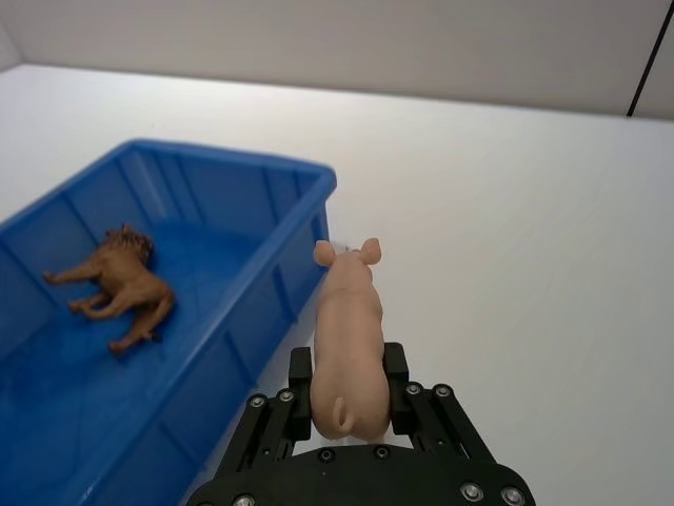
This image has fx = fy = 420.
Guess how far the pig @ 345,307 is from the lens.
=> 16.9 cm
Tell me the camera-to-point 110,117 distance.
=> 53.7 cm
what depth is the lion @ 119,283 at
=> 26.3 cm
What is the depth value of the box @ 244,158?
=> 27.9 cm
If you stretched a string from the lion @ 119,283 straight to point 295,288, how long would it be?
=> 11.4 cm
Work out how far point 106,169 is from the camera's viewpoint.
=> 29.6 cm
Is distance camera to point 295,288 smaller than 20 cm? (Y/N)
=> N
